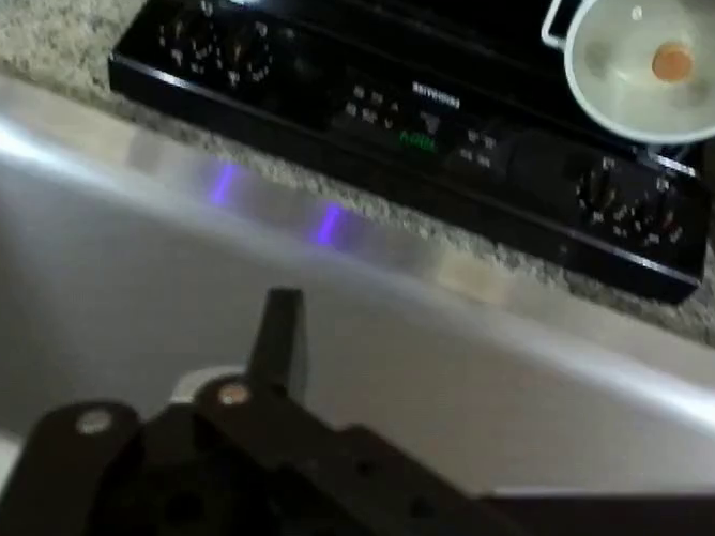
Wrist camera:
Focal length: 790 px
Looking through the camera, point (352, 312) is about 32 centimeters away.
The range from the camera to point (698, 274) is 99 centimeters.
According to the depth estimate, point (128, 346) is 33 centimeters from the camera.
